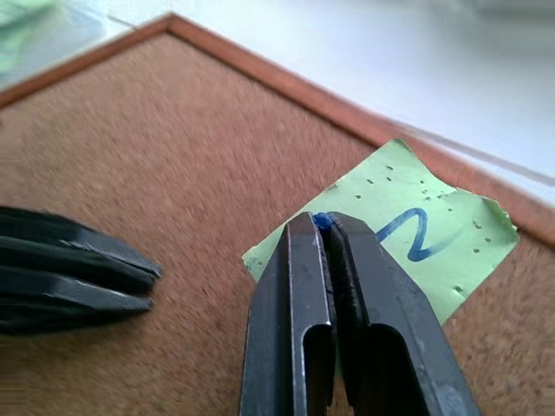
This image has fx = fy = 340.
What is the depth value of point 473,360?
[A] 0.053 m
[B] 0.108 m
B
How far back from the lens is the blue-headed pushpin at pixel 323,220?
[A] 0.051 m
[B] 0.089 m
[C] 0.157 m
B
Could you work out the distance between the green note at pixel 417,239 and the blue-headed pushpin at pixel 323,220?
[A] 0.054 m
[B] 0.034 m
B
